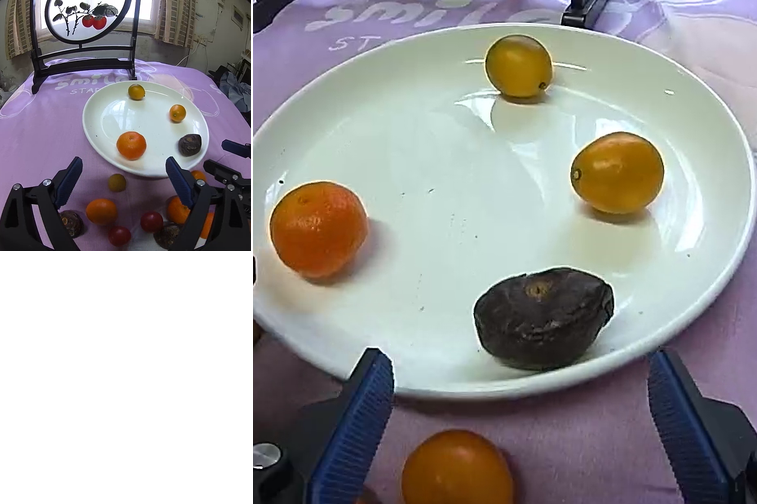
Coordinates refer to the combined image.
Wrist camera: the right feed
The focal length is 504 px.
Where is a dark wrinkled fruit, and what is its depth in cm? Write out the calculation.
Position in the image: (542, 319)
Opposite edges: (477, 335), (613, 306)
Apparent size = sqrt((613 - 477)^2 + (335 - 306)^2) = 139 px
Real size: about 4.8 cm
Depth = focal length * real size / apparent size = 504 * 4.8 / 139 = 17.4 cm
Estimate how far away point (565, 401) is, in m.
0.18
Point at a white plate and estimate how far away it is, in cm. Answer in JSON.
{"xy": [716, 196], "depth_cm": 21.7}
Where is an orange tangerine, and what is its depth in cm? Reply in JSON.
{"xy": [318, 229], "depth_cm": 19.2}
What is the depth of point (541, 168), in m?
0.26
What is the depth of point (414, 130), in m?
0.28
